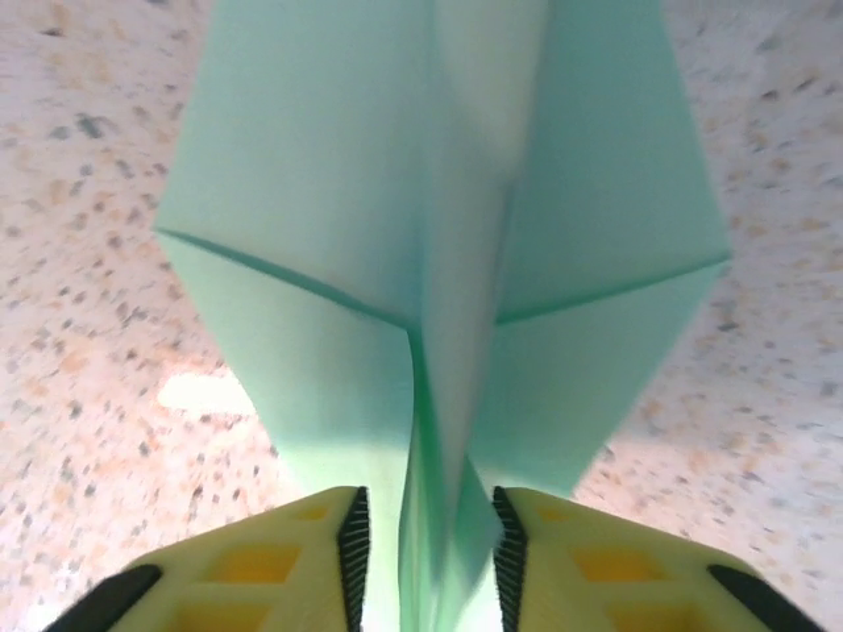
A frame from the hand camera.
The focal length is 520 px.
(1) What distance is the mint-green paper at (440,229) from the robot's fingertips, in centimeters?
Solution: 5.2 cm
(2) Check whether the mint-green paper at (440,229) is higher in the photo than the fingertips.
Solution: yes
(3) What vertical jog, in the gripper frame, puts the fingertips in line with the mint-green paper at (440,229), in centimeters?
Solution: 4.5 cm up
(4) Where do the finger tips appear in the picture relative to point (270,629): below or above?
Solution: above
